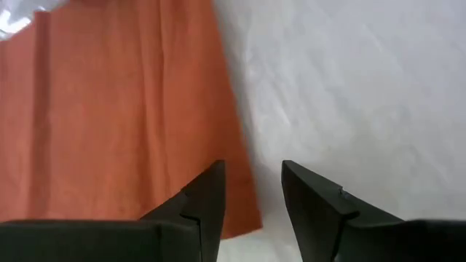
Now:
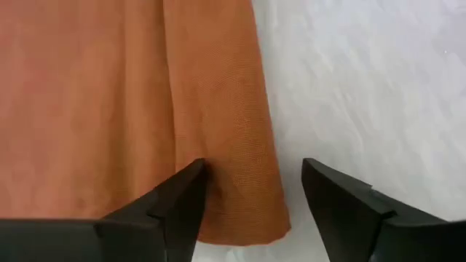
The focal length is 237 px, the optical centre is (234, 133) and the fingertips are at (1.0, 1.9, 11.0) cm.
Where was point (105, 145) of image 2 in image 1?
[135, 169]
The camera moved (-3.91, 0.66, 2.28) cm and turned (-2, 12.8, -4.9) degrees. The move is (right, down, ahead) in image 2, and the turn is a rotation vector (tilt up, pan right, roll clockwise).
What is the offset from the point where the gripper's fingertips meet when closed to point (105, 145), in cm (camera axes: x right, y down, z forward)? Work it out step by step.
Same point in image 1: (135, 169)
Lens distortion: small
Corrected for the turn = (135, 169) rotated by (2, -12.8, 4.9) degrees = (63, 153)
Parallax in x = 63 - 105 = -42 px
Pixels from centre = 63 - 234 = -171 px
Depth = (focal length * move right - pixels from centre * move ahead) / parallax = (237 * (-3.91) - (-171) * 2.28) / (-42) = (-926.67 - (-389.88)) / (-42) = -536.79 / (-42) = 12.8 cm
Right of the camera = (x - centre x) * depth / focal length = (105 - 234) * 12.8 / 237 = -7.0 cm
Down from the camera = (y - centre y) * depth / focal length = (145 - 133) * 12.8 / 237 = 0.6 cm
Offset = (right, down, depth) - fingertips = (-7.0, 0.6, 12.8) - (1.0, 1.9, 11.0) = (-8.0, -1.3, 1.8) cm
Would closing now pinch that exact spot? no
